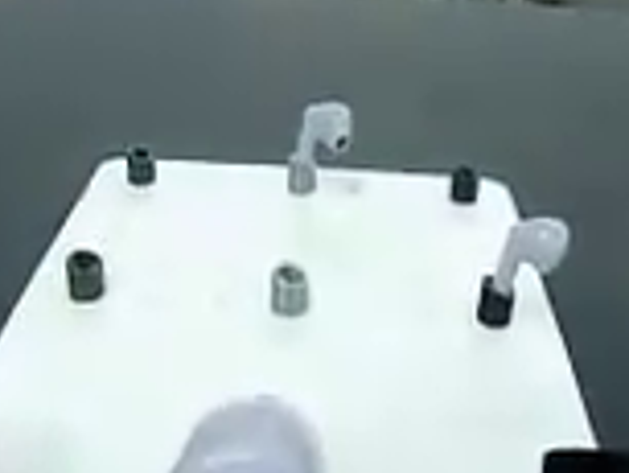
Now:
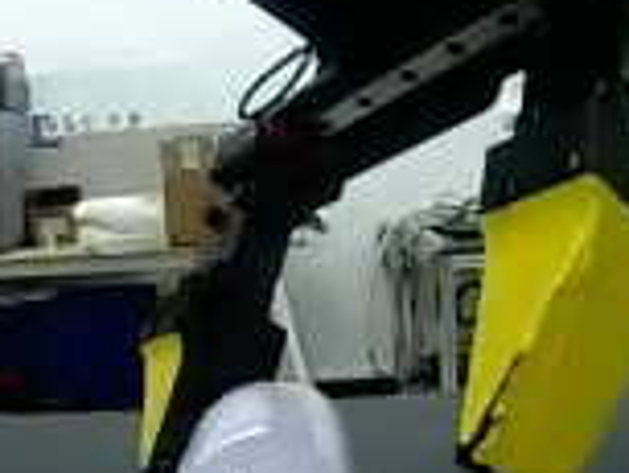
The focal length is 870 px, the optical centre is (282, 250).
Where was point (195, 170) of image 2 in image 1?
out of view
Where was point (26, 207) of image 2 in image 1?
out of view
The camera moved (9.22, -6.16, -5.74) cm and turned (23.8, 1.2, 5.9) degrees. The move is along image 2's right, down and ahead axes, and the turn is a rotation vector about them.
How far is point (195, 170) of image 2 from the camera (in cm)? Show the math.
Match in image 1: out of view, so can't triangulate
Depth by eye ~ 254.3 cm
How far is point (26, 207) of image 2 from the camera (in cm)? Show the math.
Match in image 1: out of view, so can't triangulate
Depth by eye ~ 286.5 cm
